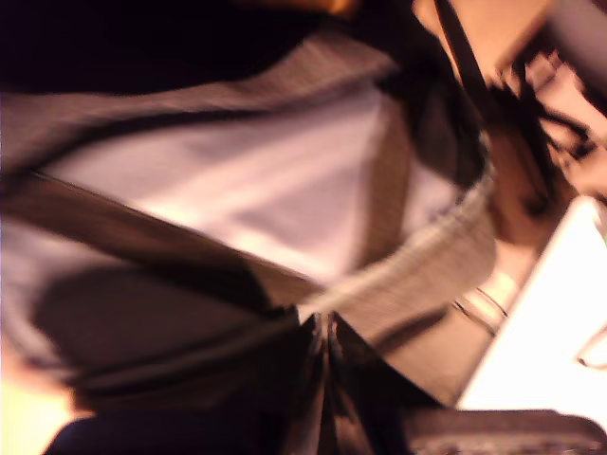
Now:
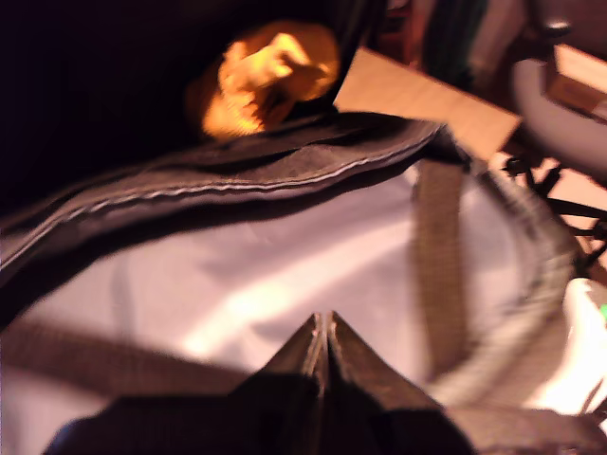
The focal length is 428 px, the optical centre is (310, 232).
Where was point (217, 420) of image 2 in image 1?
on the gripper
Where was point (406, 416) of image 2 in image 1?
on the gripper
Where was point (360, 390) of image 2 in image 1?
on the gripper
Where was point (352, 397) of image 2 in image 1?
on the gripper
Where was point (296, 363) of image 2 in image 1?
on the gripper
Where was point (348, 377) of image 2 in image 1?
on the gripper
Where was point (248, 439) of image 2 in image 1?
on the gripper
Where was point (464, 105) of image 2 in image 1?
out of view
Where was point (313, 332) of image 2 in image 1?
on the gripper
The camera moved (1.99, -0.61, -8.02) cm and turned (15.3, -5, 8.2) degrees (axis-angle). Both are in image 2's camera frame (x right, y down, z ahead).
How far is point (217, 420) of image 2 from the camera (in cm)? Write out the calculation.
In image 1: it moves with the camera, so can't triangulate
Depth ≈ 5.7 cm
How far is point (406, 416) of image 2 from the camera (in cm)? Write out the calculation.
In image 1: it moves with the camera, so can't triangulate
Depth ≈ 5.8 cm
